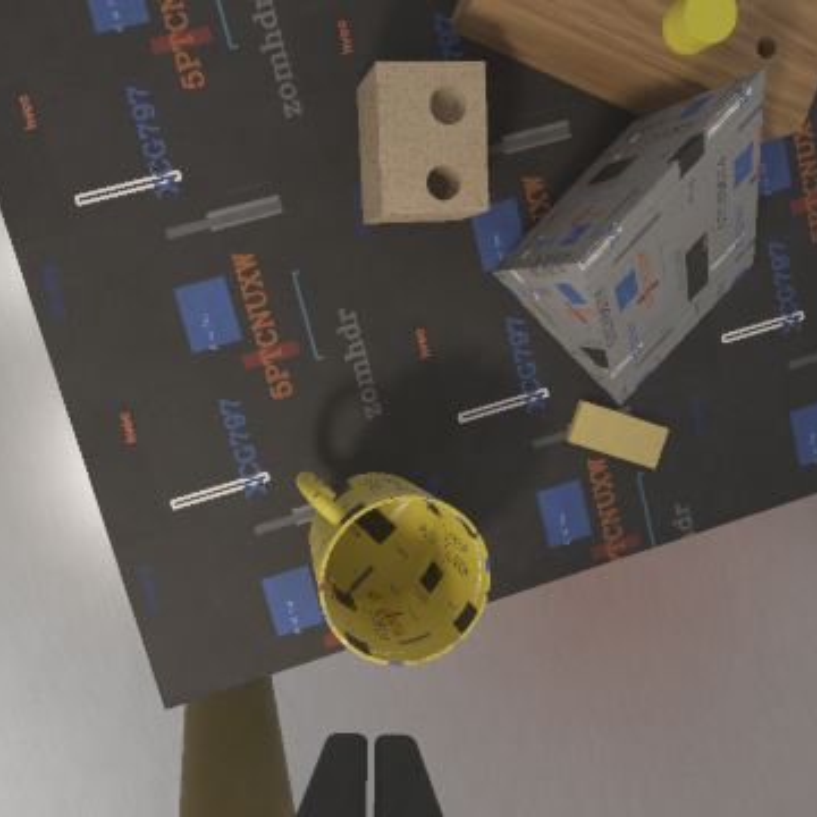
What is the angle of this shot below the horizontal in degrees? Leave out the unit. 75
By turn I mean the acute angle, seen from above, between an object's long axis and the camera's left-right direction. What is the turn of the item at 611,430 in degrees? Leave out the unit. 19
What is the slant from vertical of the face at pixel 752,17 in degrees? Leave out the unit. 90
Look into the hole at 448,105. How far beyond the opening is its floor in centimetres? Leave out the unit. 1.3
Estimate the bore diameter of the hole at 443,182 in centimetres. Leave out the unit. 2.0
